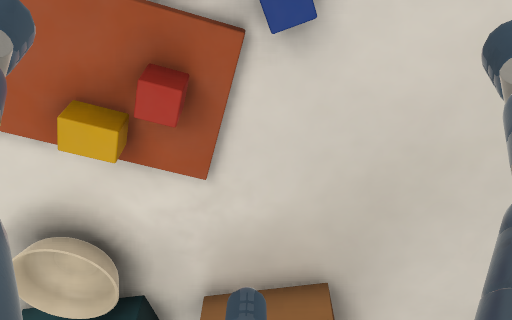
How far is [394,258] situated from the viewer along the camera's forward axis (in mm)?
488

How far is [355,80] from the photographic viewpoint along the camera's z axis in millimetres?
355

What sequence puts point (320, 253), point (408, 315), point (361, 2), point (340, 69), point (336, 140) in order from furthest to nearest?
point (408, 315), point (320, 253), point (336, 140), point (340, 69), point (361, 2)

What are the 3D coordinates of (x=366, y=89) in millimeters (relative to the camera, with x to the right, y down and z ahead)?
(100, -64, 359)

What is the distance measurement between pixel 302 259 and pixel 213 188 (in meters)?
0.153

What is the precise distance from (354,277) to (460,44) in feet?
1.014

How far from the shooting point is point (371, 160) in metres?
0.404

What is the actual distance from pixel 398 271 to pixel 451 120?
21.9 cm

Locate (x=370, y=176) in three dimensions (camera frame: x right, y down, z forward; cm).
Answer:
(12.0, 1.7, 41.6)

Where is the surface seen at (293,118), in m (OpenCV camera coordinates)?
(0.036, -0.040, 0.379)

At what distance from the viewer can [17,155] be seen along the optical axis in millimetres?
416

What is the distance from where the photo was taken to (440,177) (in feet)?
1.358

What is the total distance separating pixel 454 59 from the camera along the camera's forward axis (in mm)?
341

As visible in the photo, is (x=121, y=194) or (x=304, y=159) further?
(x=121, y=194)

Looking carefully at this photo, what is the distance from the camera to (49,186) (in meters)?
0.439

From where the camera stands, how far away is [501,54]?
0.100 meters

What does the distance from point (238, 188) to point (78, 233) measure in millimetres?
211

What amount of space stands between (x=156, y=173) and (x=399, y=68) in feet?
0.859

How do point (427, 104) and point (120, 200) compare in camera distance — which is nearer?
point (427, 104)

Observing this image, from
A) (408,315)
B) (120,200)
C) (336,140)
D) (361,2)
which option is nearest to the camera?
(361,2)

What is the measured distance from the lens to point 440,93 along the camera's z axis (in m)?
0.359

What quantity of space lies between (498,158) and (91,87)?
0.398 m

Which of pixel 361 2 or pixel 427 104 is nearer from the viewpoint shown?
pixel 361 2
